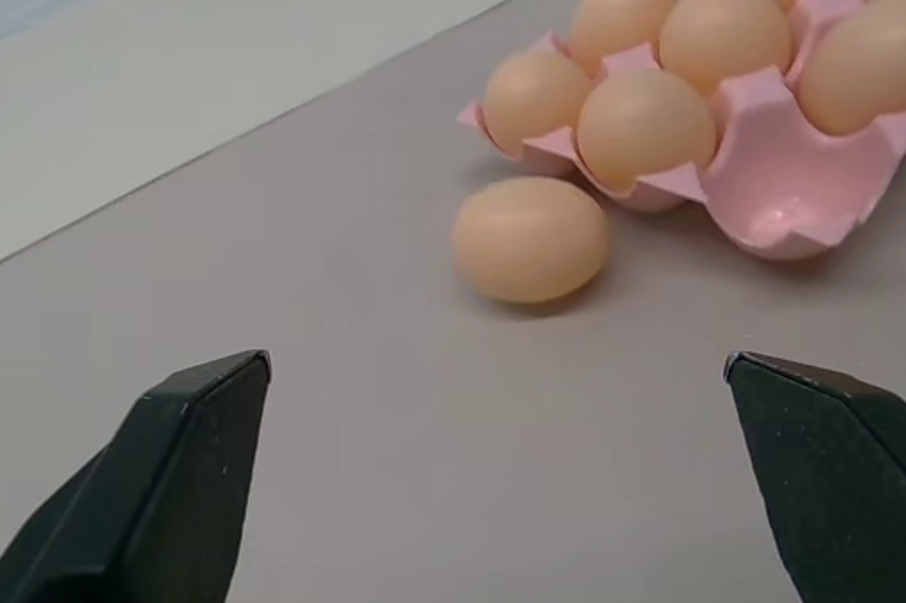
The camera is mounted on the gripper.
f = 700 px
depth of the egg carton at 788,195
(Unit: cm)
21.3 centimeters.

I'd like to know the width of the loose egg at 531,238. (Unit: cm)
5.0 centimeters.

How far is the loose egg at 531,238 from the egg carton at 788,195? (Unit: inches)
3.2 inches.

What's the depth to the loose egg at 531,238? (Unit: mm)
210 millimeters.

